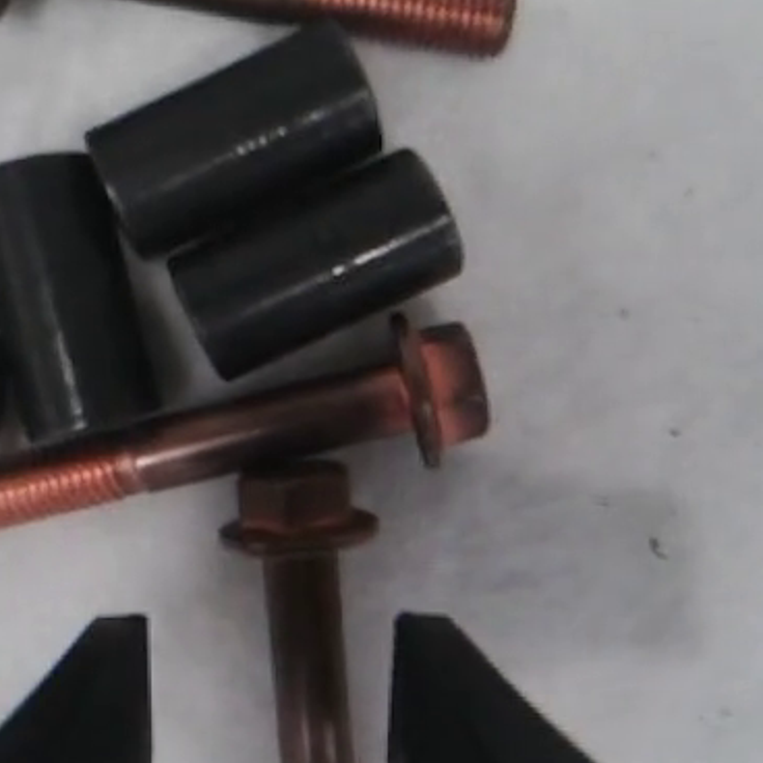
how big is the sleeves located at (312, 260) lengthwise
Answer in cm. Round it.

3 cm

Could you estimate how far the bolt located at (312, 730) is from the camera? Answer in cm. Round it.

13 cm

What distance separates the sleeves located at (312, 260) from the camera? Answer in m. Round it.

0.13 m

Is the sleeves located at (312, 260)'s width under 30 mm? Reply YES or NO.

YES

